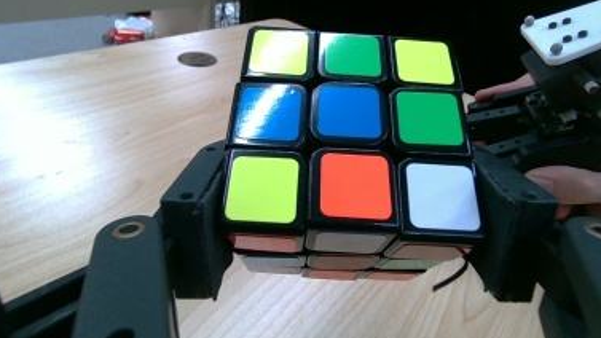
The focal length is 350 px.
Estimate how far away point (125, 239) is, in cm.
6.7
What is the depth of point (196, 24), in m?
1.781
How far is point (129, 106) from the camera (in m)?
0.328
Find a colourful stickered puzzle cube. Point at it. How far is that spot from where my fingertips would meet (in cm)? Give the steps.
Where the fingertips would meet: at (335, 177), depth ≈ 11.2 cm
Colourful stickered puzzle cube: at (349, 201), depth ≈ 7.9 cm
Ahead = object depth − fingertip depth = 7.9 − 11.2 = -3.3 cm
Right of the fingertips ≈ 0.0 cm
Down from the fingertips ≈ 0.4 cm
Total distance = √(ahead² + right² + down²) = √((-3.3)² + 0.0² + 0.4²) = 3.3 cm
